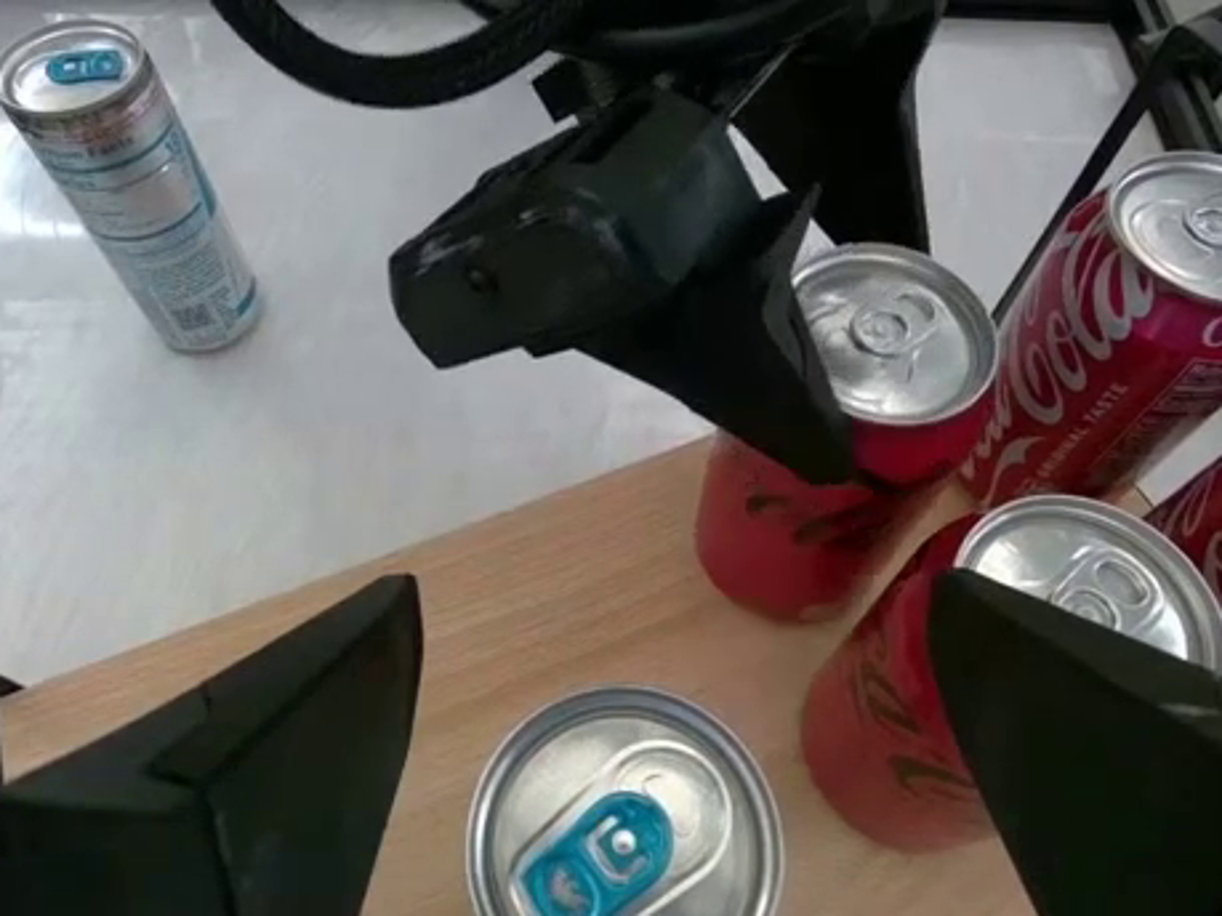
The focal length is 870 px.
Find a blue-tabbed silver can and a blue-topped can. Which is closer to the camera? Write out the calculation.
Blue-tabbed silver can: pixel (78, 89), depth ≈ 30.0 cm
Blue-topped can: pixel (624, 842), depth ≈ 14.1 cm
Compare the depths: 14.1 < 30.0
Answer: blue-topped can
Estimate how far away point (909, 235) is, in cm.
23.7
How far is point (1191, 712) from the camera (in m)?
0.071
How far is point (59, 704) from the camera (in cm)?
28.1
